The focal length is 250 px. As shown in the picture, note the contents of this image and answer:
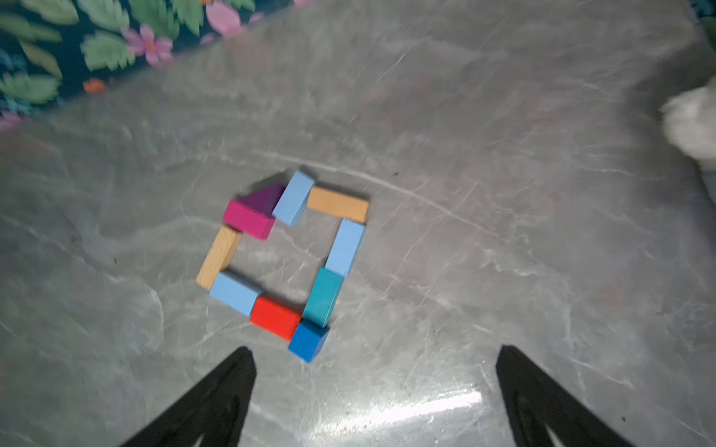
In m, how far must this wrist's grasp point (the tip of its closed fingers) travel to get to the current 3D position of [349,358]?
0.23

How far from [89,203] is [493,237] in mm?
572

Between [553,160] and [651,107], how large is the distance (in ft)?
0.38

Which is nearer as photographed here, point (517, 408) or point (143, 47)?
point (517, 408)

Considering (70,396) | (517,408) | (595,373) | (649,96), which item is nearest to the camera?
(517,408)

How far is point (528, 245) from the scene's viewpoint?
0.28 meters

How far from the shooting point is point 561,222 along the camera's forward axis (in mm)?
279

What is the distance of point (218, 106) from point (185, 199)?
0.13 metres

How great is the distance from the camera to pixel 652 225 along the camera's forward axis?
0.871 feet

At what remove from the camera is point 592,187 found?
27.9 centimetres

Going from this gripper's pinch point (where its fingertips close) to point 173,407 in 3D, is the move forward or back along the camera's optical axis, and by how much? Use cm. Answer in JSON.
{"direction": "back", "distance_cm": 2.9}

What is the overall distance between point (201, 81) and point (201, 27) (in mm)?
72

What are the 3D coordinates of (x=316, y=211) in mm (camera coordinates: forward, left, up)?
(324, 60, 11)

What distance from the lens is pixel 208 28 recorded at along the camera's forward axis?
37.1cm

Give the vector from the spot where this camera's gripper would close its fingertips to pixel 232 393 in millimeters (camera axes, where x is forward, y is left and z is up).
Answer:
(-13, 48, -2)

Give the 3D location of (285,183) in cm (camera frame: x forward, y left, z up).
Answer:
(33.5, 10.3, 4.5)

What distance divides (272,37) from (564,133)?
1.327ft

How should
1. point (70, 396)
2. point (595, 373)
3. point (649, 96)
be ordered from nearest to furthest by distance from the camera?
point (595, 373) → point (649, 96) → point (70, 396)

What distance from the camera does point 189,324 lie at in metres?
0.33

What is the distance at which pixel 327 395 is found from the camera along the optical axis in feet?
0.97

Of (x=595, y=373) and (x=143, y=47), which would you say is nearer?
(x=595, y=373)

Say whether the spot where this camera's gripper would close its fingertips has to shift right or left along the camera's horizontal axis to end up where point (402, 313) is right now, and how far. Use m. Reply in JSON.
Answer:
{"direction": "right", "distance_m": 0.042}

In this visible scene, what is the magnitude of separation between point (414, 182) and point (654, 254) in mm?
258

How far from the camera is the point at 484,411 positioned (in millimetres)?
269

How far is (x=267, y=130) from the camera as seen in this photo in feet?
1.14

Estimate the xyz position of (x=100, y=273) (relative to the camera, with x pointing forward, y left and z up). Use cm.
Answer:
(36.2, 37.8, -7.2)

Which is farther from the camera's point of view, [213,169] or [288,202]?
[213,169]
